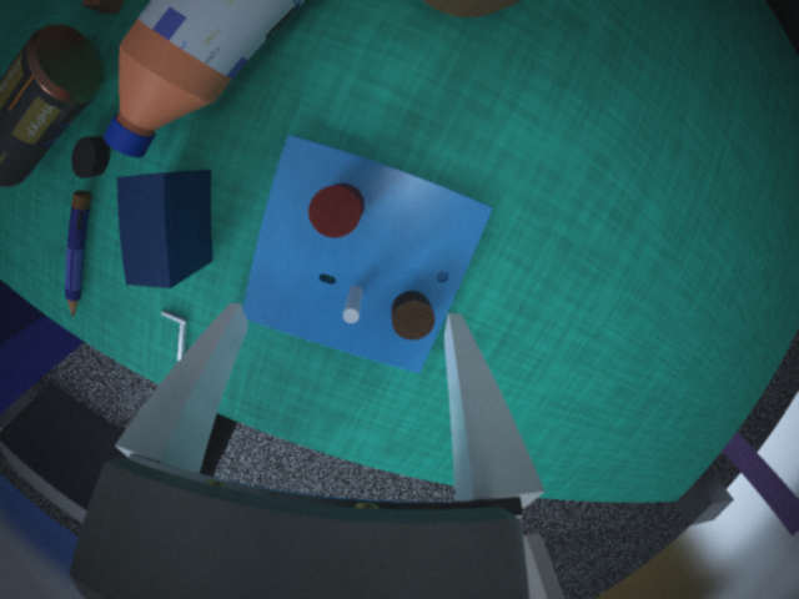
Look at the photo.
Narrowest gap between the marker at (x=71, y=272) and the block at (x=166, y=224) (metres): 0.075 m
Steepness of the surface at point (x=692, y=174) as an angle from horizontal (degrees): 0 degrees
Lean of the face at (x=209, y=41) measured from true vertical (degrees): 38 degrees
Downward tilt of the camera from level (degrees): 68 degrees
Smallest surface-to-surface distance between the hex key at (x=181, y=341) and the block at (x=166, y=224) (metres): 0.038 m
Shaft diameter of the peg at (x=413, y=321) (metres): 0.025 m
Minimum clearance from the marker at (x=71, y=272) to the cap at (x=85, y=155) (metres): 0.013 m
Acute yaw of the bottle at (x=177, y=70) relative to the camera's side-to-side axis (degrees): 47 degrees
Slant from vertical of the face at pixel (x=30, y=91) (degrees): 55 degrees
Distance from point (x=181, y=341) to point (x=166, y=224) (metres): 0.110 m
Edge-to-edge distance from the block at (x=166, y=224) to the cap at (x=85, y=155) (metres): 0.059 m
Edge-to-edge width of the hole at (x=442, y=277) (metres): 0.007 m
